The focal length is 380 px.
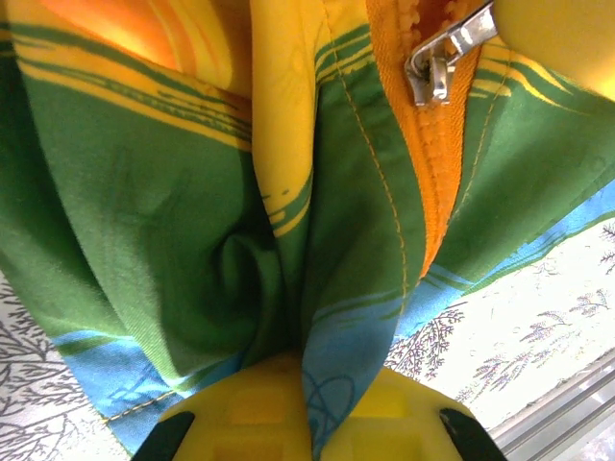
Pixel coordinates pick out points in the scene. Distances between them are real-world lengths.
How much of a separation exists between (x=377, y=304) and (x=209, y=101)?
0.044m

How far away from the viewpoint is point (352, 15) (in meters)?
0.066

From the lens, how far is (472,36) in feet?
0.228

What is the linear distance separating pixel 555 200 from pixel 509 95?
32 mm

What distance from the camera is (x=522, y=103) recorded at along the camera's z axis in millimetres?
80

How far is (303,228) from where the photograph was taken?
0.070 m

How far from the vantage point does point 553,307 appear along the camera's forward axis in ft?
0.542

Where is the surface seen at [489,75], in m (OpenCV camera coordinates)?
(0.037, -0.032, 0.076)

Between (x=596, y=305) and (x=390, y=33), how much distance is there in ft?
0.614

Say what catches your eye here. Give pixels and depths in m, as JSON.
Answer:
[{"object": "orange zipper", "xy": [423, 182], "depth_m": 0.073}]

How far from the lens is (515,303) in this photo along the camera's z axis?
0.149m

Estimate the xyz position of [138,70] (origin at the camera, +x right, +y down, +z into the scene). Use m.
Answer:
(-0.026, -0.024, 0.055)

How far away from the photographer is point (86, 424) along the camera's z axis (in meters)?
0.085

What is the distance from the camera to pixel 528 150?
0.088 meters
